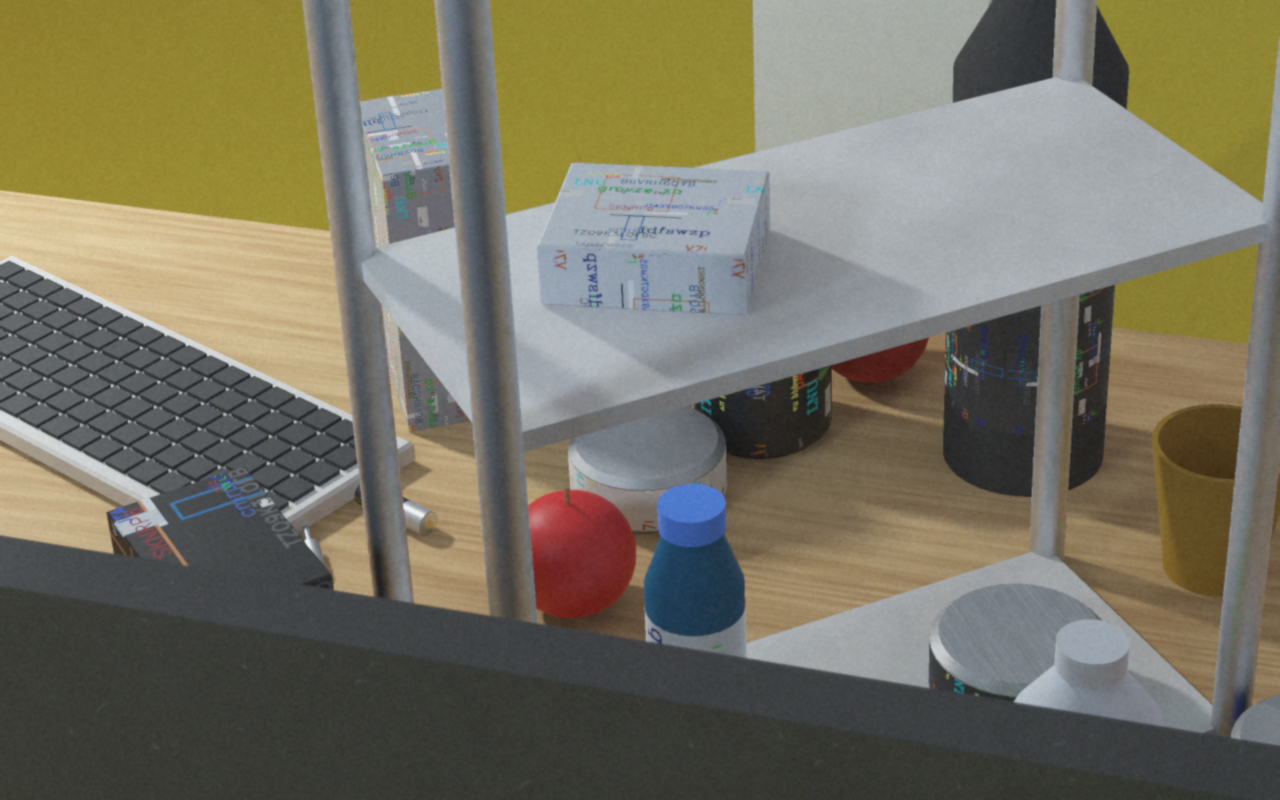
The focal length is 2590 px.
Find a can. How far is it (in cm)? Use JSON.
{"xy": [649, 462], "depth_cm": 137.2}
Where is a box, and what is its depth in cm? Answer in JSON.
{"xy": [655, 238], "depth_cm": 102.0}
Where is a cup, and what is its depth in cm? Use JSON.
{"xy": [1196, 496], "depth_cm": 127.4}
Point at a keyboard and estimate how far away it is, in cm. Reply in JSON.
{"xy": [158, 405], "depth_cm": 147.7}
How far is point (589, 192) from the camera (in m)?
1.055
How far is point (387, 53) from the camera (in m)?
4.151
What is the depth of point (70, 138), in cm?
393.7
